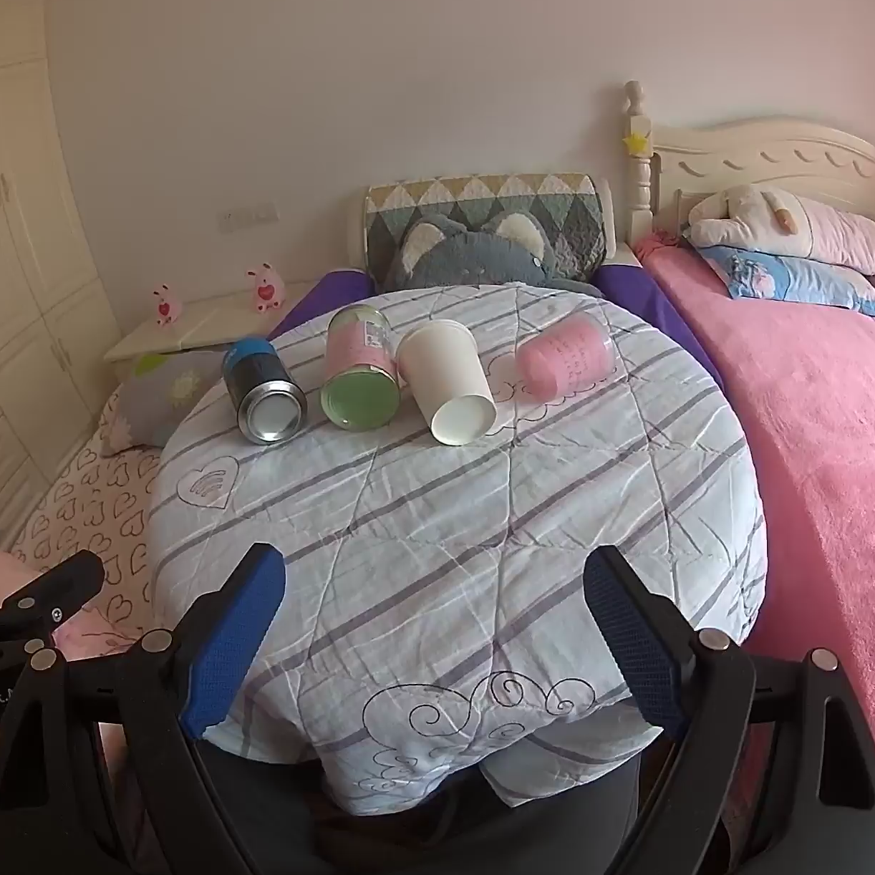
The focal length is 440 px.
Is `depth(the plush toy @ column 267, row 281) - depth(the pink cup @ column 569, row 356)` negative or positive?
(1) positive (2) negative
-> 1
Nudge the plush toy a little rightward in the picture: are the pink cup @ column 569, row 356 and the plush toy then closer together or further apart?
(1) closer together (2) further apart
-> 1
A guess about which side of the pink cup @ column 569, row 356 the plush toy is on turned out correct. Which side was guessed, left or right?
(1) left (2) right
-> 1
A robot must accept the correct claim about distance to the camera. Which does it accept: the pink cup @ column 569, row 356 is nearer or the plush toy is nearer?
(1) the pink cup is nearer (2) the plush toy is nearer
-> 1
